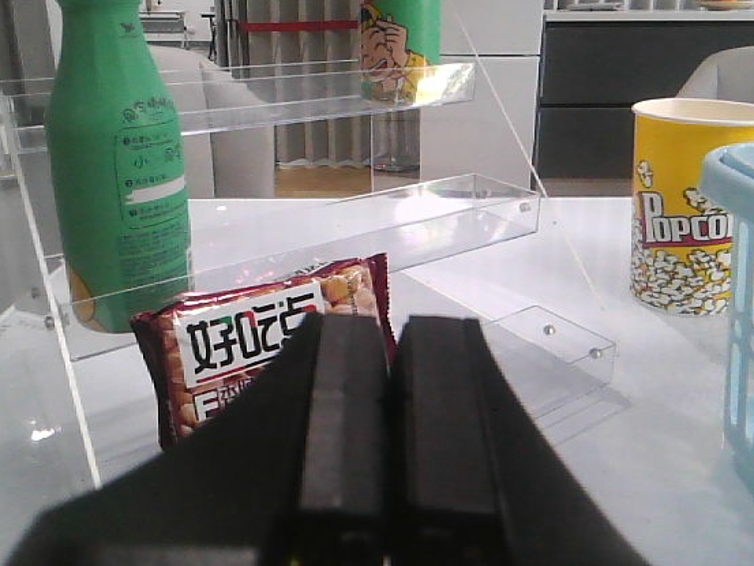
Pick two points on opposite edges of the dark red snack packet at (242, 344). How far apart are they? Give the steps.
True size ~ 13.7 cm
Edges: (152, 380), (387, 289)
Apparent size = sqrt((387 - 152)**2 + (380 - 289)**2) = 252 px
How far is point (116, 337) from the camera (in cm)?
35.2
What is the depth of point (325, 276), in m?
0.370
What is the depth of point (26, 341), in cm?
55.4
